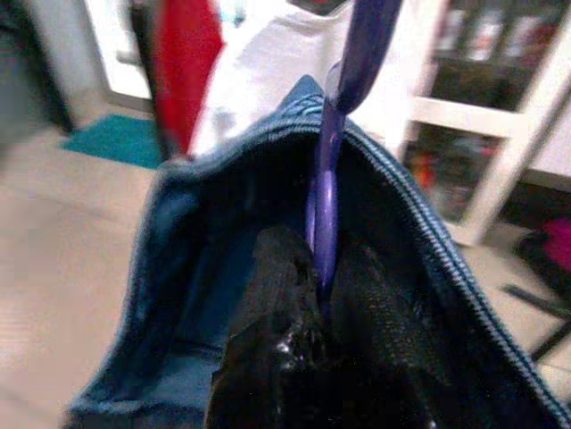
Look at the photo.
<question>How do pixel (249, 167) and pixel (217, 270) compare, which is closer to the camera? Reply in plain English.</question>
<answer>That would be pixel (249, 167).</answer>
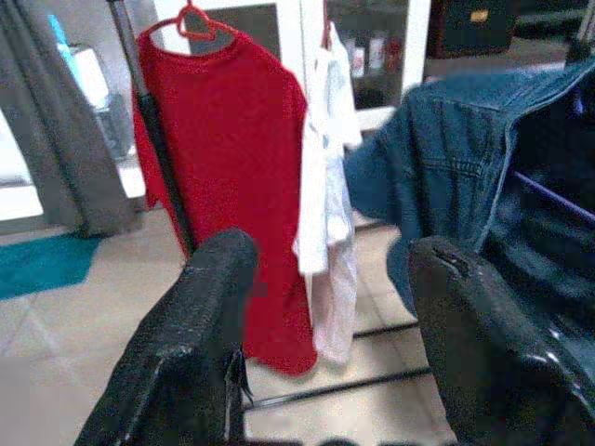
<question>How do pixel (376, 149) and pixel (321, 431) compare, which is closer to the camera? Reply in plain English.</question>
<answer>That would be pixel (376, 149).</answer>
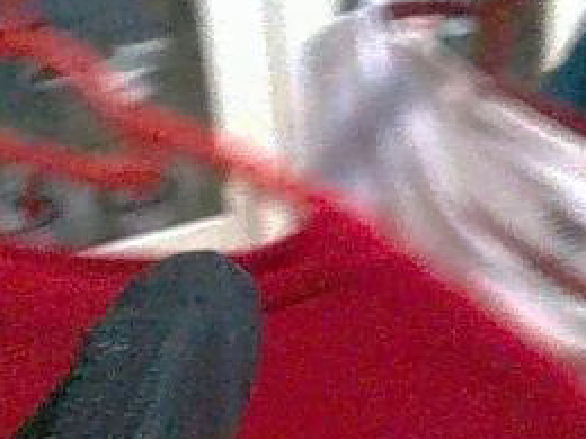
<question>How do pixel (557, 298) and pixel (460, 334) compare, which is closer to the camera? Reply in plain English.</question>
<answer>That would be pixel (460, 334).</answer>
